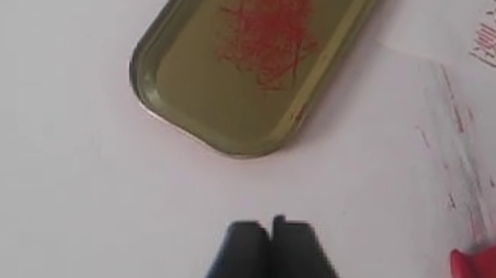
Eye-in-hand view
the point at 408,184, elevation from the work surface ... 0.0cm
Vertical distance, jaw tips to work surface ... 19.3cm
